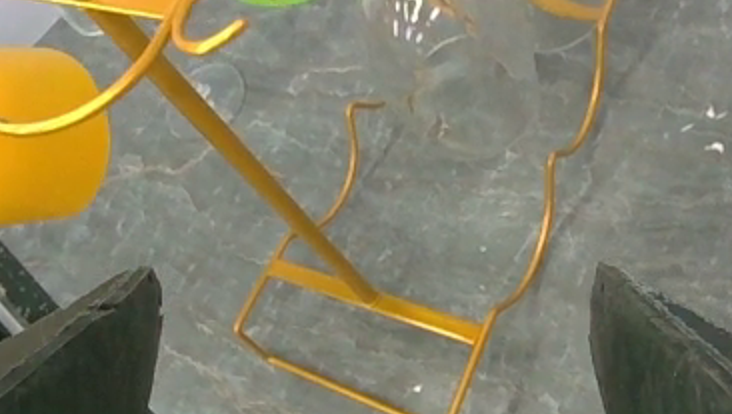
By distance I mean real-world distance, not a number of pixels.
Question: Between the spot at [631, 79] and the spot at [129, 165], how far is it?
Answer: about 399 millimeters

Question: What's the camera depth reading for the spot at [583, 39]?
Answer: about 593 millimeters

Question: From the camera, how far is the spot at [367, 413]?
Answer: about 531 millimeters

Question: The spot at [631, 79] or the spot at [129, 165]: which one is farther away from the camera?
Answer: the spot at [129, 165]

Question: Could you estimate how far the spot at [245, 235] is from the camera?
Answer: about 630 millimeters

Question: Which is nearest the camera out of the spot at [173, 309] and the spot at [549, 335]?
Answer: the spot at [549, 335]

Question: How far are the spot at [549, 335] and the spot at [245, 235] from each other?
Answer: about 236 millimeters

